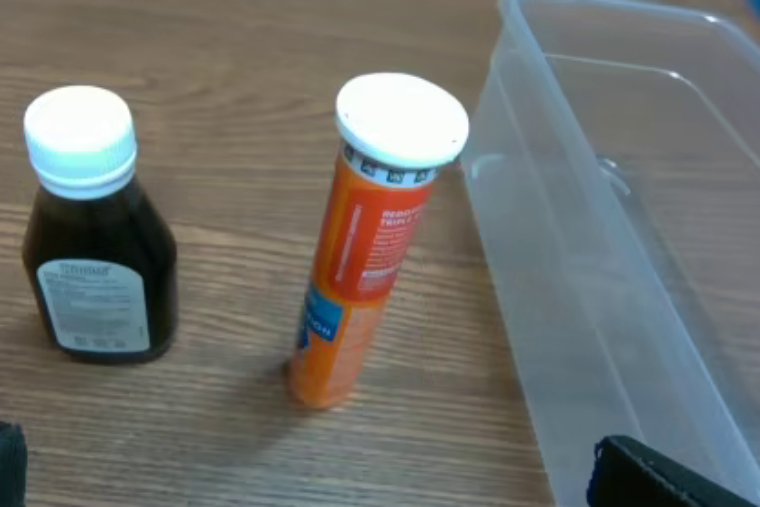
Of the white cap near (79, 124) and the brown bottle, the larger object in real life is the brown bottle.
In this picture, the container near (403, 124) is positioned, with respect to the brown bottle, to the right.
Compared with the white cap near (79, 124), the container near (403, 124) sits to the right in the photo.
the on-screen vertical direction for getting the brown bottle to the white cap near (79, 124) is up
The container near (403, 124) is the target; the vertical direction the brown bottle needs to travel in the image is up.
